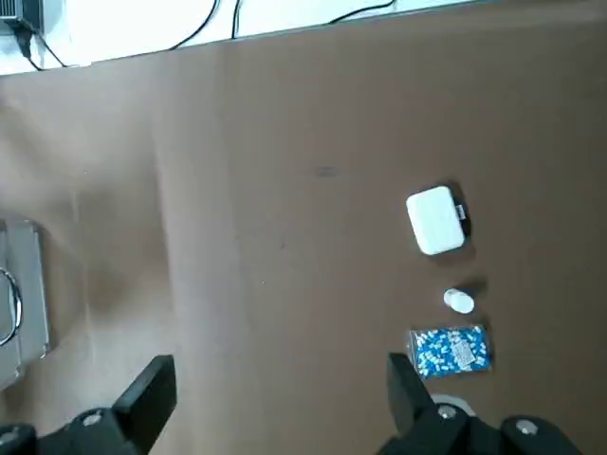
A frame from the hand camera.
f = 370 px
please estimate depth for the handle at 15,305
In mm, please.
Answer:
about 601 millimetres
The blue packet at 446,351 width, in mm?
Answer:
about 82 millimetres
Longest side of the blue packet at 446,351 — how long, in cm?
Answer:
about 13.7 centimetres
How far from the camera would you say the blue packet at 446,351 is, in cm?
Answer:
about 65.2 centimetres
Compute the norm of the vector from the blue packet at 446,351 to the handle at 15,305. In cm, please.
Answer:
about 73.7 centimetres
